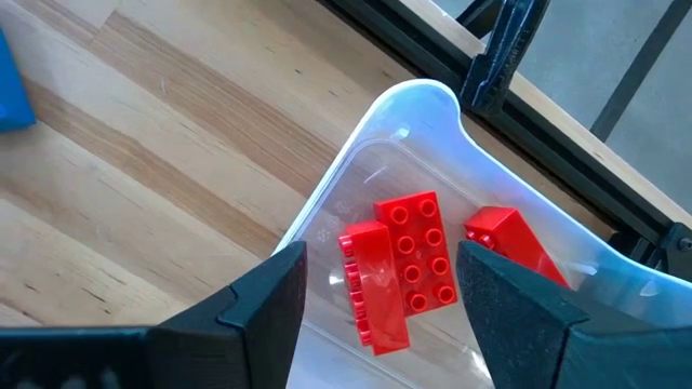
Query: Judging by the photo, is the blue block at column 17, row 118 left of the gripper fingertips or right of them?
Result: left
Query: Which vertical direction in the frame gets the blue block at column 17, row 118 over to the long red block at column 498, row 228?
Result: down
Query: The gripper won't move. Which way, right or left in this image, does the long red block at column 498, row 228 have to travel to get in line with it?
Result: left
